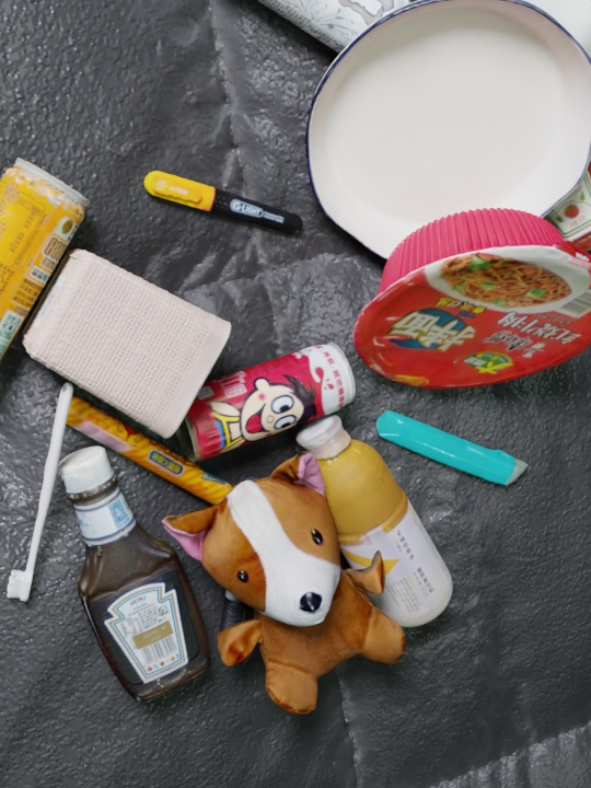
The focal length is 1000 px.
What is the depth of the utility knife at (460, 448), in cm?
84.5
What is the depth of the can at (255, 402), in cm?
75.1
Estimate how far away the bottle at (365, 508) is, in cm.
79.8
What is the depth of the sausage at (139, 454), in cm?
74.6
